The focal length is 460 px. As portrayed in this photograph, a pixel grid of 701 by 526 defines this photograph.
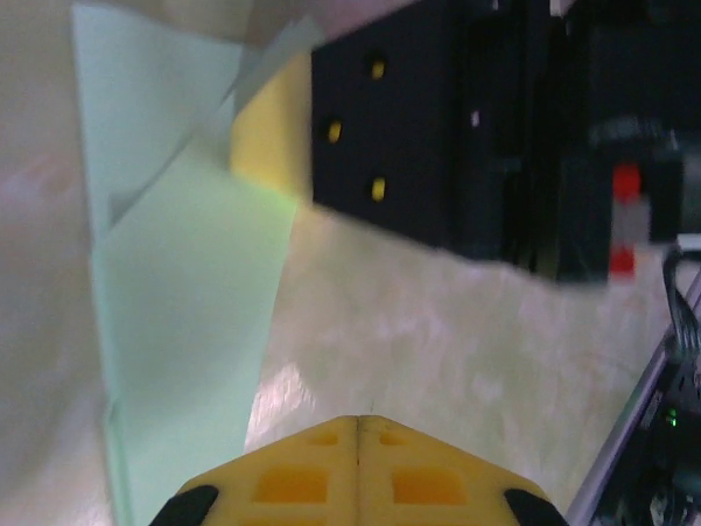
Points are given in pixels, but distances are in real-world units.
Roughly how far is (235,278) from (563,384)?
0.712 feet

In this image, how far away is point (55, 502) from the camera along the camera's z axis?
106mm

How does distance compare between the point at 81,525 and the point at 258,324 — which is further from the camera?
the point at 258,324

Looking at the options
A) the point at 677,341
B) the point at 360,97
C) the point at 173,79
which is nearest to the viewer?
the point at 360,97

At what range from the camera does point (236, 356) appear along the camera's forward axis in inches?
5.34

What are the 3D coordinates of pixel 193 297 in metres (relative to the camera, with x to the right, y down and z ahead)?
(-0.044, 0.010, 0.128)

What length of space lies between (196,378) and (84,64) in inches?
3.36

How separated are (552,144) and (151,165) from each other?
98 millimetres

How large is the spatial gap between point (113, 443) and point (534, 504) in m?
0.101

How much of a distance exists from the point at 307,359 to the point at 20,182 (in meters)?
0.092

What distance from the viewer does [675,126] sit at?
7.4cm

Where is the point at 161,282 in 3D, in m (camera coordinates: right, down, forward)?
(-0.051, 0.005, 0.123)

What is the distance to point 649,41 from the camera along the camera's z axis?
73 mm

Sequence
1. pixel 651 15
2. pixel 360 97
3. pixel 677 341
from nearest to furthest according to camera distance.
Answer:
1. pixel 651 15
2. pixel 360 97
3. pixel 677 341

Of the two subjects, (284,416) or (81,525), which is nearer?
(81,525)

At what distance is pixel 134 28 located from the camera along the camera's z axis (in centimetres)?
12.0

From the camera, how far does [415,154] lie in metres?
0.103

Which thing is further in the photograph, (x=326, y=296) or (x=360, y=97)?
(x=326, y=296)

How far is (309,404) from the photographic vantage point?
0.152 metres

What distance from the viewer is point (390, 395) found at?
0.577 ft

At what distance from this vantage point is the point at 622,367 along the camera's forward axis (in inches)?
12.76

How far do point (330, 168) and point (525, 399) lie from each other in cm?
18.8

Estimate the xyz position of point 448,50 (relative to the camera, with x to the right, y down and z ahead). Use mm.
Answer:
(21, -46, 100)
